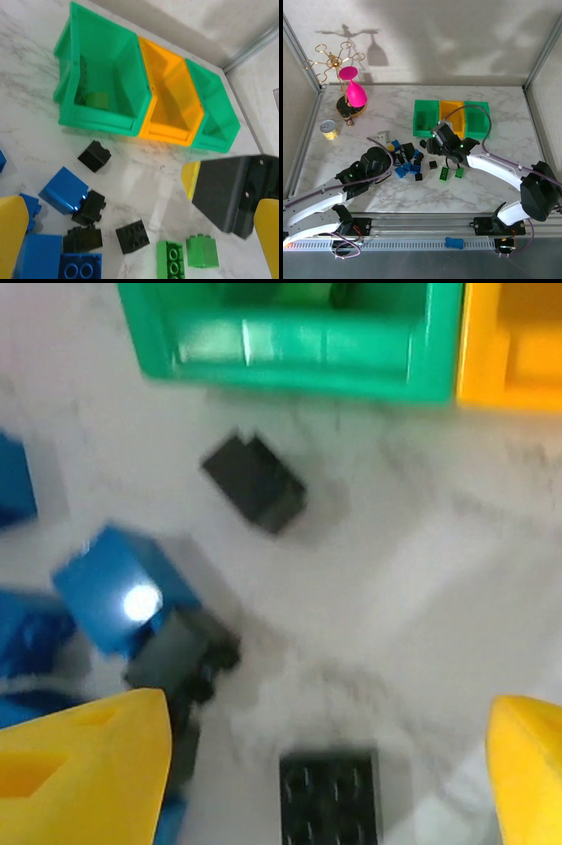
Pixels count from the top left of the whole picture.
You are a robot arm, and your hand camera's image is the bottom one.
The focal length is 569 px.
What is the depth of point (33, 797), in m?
0.06
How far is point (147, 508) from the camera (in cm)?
24.2
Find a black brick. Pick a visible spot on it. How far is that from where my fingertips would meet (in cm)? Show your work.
Where the fingertips would meet: at (329, 722), depth: about 9.3 cm
Black brick: at (329, 795), depth: about 18.3 cm
Forward = object depth - fingertip depth = 18.3 - 9.3 = 9.0 cm
Right of the fingertips: about 0.1 cm
Down from the fingertips: about 5.9 cm
Straight-line distance = sqrt(forward^2 + right^2 + down^2) = sqrt(9.0^2 + 0.1^2 + 5.9^2) = 10.8 cm
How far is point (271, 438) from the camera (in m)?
0.24
